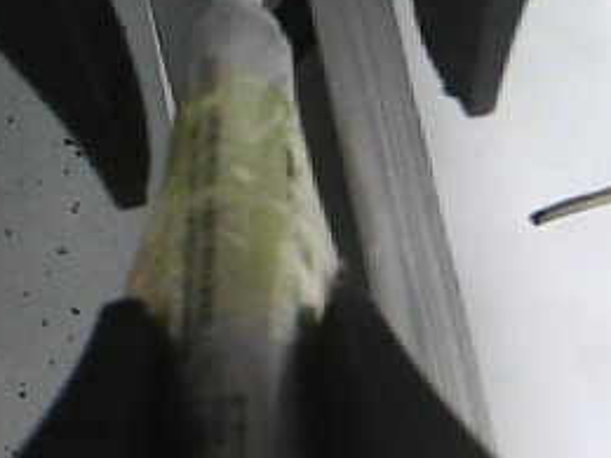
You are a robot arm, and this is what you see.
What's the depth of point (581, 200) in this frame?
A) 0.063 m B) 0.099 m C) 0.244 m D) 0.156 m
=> C
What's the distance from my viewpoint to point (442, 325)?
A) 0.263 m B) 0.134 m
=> A
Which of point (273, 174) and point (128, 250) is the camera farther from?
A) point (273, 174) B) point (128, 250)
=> B
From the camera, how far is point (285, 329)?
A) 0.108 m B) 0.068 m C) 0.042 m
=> A
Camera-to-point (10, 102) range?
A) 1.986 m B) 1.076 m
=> B
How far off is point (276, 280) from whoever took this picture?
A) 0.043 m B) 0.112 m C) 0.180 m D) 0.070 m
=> B
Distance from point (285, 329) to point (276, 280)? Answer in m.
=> 0.006 m
